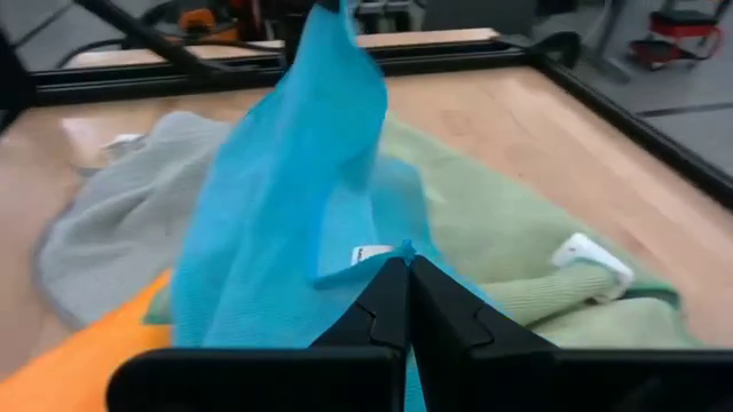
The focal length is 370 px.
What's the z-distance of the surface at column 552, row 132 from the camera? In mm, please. About 447 millimetres.
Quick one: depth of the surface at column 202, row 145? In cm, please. About 34.1 centimetres.
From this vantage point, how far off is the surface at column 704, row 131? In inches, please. Looks like 80.4 inches.
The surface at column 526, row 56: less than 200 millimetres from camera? Nope.
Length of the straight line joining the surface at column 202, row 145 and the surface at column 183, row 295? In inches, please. 7.1 inches or so.
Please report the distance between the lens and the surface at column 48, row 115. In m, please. Approximately 0.456 metres.
